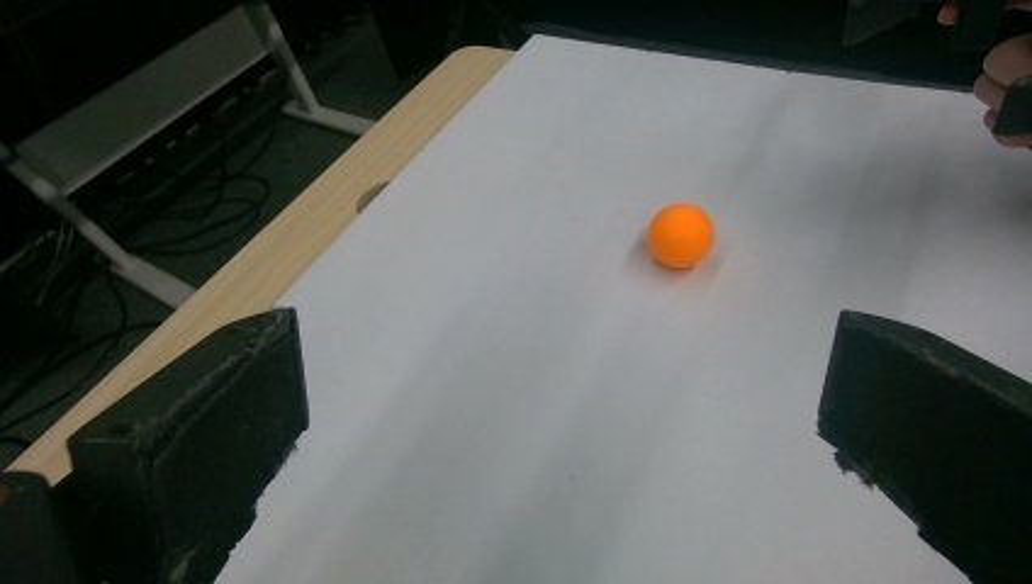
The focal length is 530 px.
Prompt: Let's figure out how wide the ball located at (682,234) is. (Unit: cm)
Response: 3.9 centimeters

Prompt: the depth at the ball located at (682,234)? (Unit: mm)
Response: 316 millimeters

